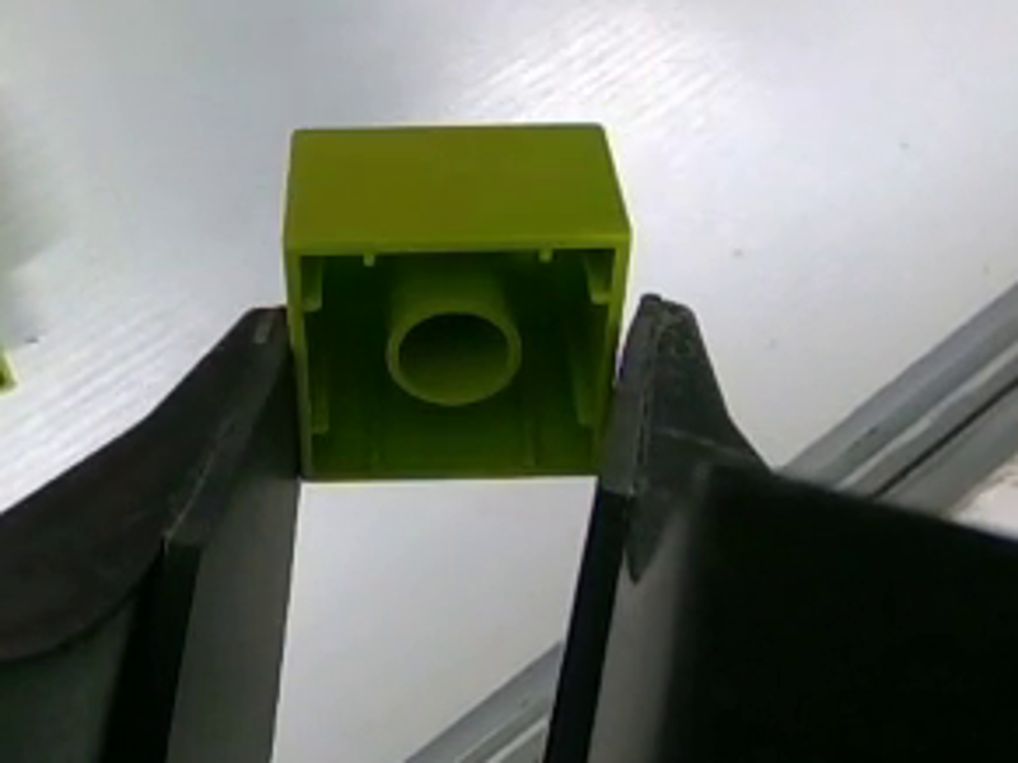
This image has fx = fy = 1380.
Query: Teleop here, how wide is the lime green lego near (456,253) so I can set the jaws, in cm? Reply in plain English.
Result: My estimate is 3.2 cm.
